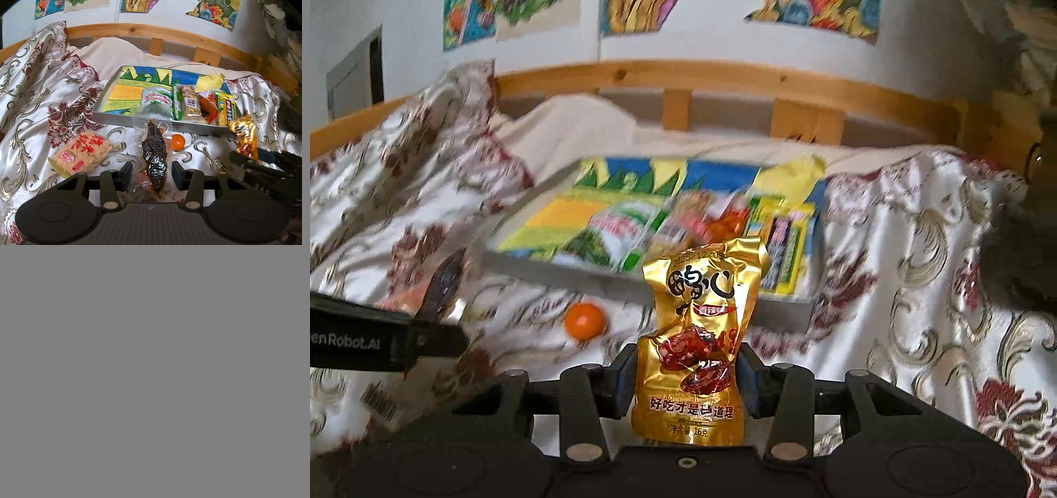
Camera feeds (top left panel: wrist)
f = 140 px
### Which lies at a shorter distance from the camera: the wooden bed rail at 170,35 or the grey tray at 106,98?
the grey tray

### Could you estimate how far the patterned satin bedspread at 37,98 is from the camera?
10.1 inches

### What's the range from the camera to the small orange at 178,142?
10.3 inches

